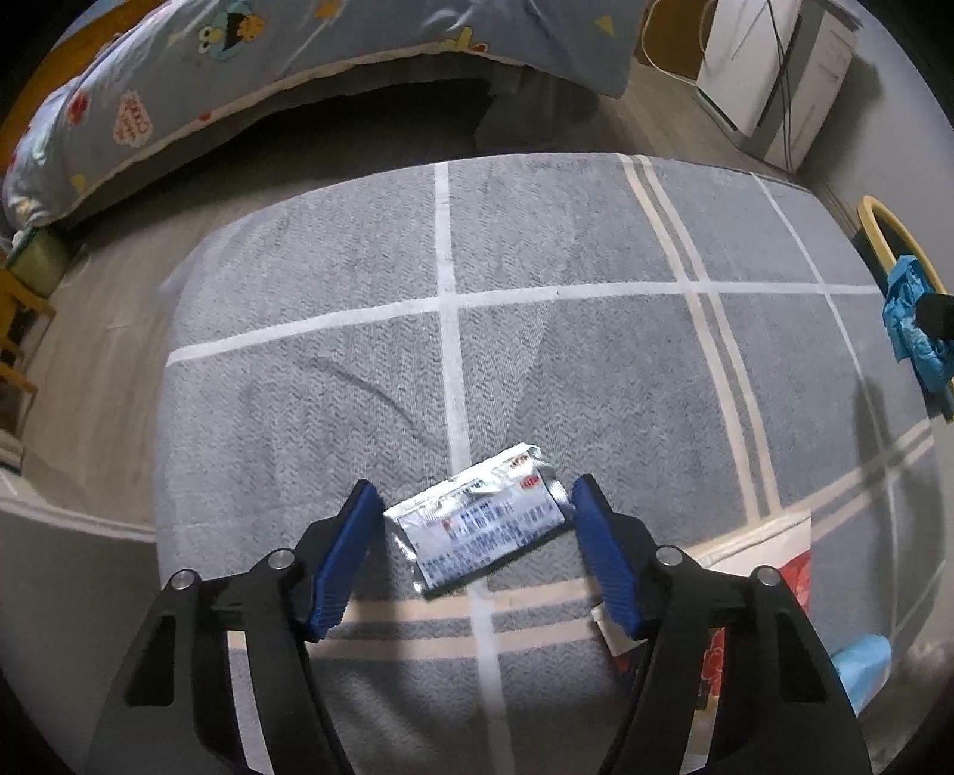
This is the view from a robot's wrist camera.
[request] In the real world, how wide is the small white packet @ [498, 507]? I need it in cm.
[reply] Around 3.2 centimeters, I'd say.
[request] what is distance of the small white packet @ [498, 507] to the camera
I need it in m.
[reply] 0.115 meters or so.
